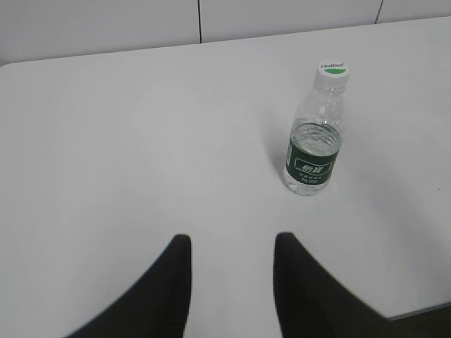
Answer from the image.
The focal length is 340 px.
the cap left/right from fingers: right: 9.6 cm
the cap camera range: 32.7 cm
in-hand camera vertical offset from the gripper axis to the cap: up: 3.5 cm
